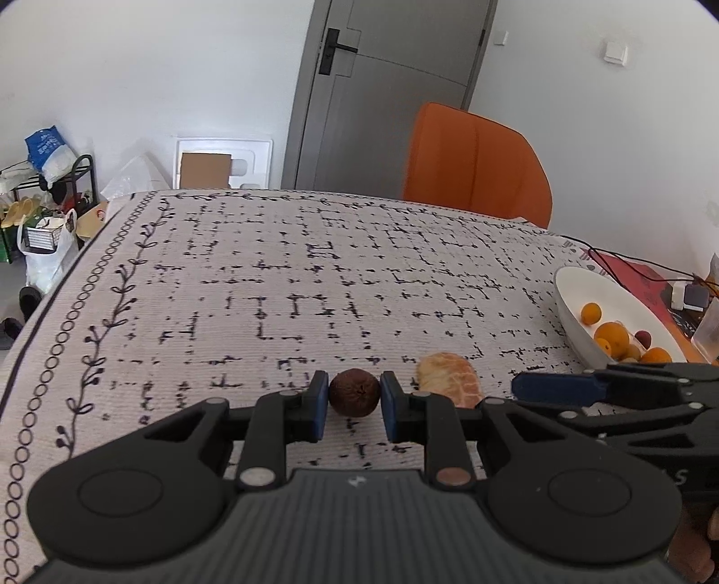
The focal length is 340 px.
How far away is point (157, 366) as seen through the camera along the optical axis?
0.537 feet

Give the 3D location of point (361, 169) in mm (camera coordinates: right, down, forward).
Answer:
(27, -664, 1611)

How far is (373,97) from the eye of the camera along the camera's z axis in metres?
1.39

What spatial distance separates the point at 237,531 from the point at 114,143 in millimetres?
1805

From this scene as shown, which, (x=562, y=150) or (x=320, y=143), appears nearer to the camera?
(x=562, y=150)

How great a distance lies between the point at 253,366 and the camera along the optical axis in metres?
0.18

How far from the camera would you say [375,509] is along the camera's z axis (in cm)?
5.0

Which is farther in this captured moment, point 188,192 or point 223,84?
point 223,84

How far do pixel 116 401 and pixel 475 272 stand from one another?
327 millimetres

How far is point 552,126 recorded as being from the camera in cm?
101.6

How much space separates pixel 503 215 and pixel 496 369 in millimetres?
706

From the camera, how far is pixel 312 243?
1.016 feet

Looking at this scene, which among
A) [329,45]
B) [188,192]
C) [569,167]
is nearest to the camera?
[188,192]

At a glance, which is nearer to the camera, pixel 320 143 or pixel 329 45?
pixel 329 45

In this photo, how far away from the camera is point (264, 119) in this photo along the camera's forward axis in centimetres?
135.5

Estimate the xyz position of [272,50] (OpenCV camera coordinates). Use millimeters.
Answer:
(-377, -1108, 1150)

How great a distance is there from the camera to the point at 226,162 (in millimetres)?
1375

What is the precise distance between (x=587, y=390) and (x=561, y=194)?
1181mm

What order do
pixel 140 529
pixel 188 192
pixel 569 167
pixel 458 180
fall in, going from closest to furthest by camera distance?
pixel 140 529, pixel 188 192, pixel 458 180, pixel 569 167

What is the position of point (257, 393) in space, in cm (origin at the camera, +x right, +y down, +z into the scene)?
(-5.2, 5.0, 16.7)

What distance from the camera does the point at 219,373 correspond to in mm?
171

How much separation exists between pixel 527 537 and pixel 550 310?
325 mm

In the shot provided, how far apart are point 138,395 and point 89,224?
5.055 feet
